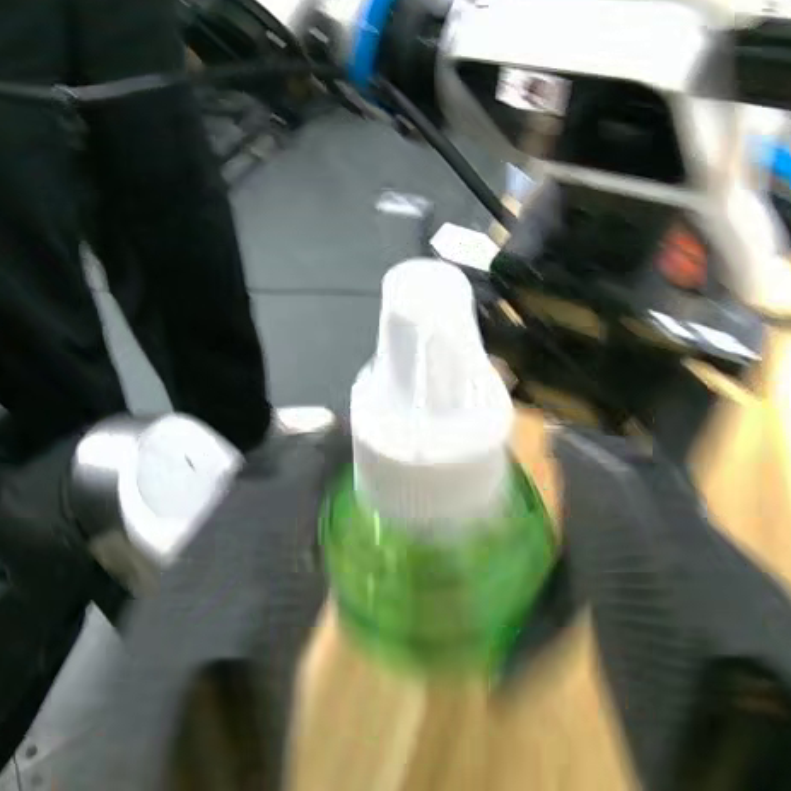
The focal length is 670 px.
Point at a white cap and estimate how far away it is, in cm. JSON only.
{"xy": [431, 414], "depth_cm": 8.0}
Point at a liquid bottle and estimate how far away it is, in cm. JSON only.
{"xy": [438, 535], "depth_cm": 8.8}
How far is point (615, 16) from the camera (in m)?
0.115
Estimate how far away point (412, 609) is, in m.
0.095
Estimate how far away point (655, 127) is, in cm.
11.8
